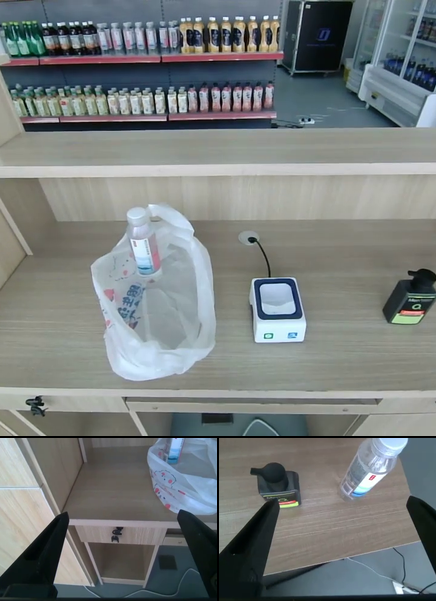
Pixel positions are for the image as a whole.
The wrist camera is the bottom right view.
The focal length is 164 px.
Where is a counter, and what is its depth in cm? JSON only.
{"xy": [220, 536], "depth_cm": 32.2}
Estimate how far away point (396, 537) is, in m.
0.368
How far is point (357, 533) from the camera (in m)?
0.362
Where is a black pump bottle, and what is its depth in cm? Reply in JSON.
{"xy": [278, 485], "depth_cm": 22.8}
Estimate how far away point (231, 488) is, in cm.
34.2
